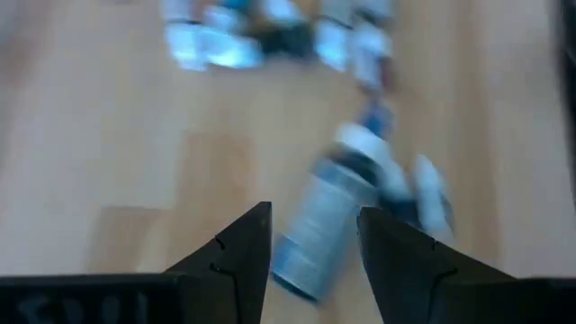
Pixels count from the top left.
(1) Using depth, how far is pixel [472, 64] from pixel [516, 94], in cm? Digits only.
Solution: 4.7
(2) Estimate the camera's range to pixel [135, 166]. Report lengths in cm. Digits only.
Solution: 17.7
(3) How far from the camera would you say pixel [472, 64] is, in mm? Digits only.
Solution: 247
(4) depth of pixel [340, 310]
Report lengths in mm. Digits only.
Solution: 182
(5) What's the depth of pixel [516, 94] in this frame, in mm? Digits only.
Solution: 249
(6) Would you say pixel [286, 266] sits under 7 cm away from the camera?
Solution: No
